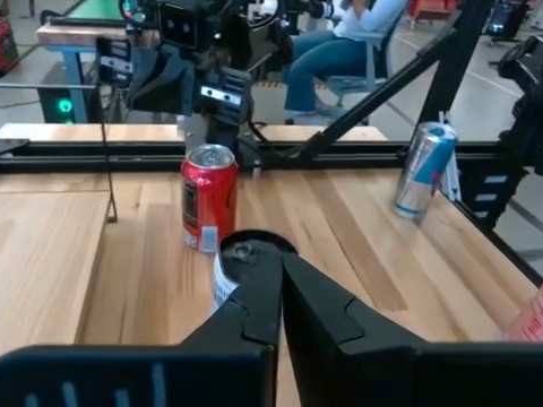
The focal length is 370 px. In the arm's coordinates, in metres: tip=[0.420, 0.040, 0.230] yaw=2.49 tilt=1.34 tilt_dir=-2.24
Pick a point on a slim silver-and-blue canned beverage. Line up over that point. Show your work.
Slim silver-and-blue canned beverage: pixel (431, 150)
Where the gripper would land: below the image
Offset right in the image ≈ 0.237 m
Offset up in the image ≈ 0.358 m
Image right, in the arm's axes = (cos(yaw), sin(yaw)) = (cos(2.49), sin(2.49)) = (-0.795, 0.606)
Image up, in the arm's axes = (-sin(yaw), cos(yaw)) = (-0.606, -0.795)
Move = offset right × image right + offset up × image up = 0.237 × (-0.795, 0.606) + 0.358 × (-0.606, -0.795) = (-0.405, -0.141) m
Goal = tip + move = (0.420, 0.040) + (-0.405, -0.141) = (0.015, -0.101) m
Length of the move = √((-0.405)² + (-0.141)²) = 0.429 m
Lined up before the move (within 0.02 m)? 0.429 ≥ 0.02, so no
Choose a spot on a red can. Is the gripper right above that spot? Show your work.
Red can: pixel (209, 171)
Where the gripper would land: below the image
Offset right in the image ≈ -0.045 m
Offset up in the image ≈ 0.267 m
Image right, in the arm's axes = (cos(yaw), sin(yaw)) = (cos(2.49), sin(2.49)) = (-0.795, 0.606)
Image up, in the arm's axes = (-sin(yaw), cos(yaw)) = (-0.606, -0.795)
Move = offset right × image right + offset up × image up = -0.045 × (-0.795, 0.606) + 0.267 × (-0.606, -0.795) = (-0.126, -0.240) m
Goal = tip + move = (0.420, 0.040) + (-0.126, -0.240) = (0.294, -0.200) m
Length of the move = √((-0.126)² + (-0.240)²) = 0.271 m
Lined up (within 0.02 m)? 0.271 ≥ 0.02, so no
